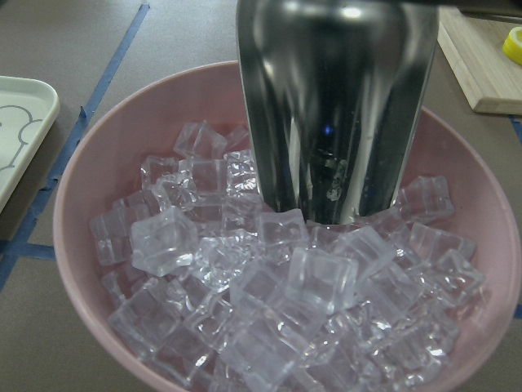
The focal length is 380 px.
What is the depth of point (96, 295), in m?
0.151
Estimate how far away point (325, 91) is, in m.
0.169
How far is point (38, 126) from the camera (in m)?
0.308
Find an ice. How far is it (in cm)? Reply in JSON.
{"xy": [198, 140], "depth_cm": 22.7}
